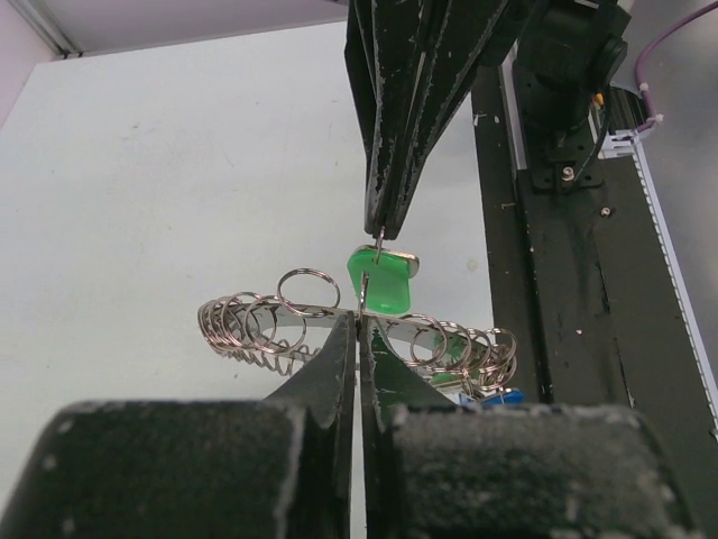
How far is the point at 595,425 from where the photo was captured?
1.33 inches

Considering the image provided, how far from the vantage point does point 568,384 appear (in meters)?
0.364

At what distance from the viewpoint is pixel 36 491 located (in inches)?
1.21

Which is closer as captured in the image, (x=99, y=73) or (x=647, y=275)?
(x=647, y=275)

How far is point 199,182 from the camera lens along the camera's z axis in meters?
0.550

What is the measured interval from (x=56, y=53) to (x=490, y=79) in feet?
2.527

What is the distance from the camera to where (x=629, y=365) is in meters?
0.361

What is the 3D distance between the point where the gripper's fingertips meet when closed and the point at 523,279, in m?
0.312

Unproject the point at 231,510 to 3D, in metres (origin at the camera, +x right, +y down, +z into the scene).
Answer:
(-0.009, 0.016, 0.030)

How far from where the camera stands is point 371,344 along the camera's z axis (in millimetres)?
115

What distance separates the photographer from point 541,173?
0.455 m

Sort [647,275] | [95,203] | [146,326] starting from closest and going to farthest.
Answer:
[647,275] < [146,326] < [95,203]

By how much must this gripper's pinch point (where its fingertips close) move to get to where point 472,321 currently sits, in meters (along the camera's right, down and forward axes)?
(0.104, 0.028, 0.258)

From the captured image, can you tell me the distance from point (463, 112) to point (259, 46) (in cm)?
34.6

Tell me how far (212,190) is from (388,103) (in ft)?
1.516

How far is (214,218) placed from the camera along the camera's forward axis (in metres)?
0.518

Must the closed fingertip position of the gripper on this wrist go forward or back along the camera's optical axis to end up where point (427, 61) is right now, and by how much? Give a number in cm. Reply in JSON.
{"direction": "back", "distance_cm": 3.3}

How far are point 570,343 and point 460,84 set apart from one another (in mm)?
320

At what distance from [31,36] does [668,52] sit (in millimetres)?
968

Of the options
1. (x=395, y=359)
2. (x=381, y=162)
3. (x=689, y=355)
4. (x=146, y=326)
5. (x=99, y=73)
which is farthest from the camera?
(x=99, y=73)

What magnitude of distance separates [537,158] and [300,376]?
44.4cm

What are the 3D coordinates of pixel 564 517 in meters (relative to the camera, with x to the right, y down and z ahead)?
(0.014, 0.017, 0.030)

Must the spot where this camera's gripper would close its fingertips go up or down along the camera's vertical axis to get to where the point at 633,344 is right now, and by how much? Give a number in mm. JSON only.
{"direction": "down", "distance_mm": 43}

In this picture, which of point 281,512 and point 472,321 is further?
point 472,321

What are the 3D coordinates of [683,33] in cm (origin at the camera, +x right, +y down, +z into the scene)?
(38.4, -28.7, 52.0)

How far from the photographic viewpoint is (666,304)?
37.8 cm

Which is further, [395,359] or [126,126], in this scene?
[126,126]
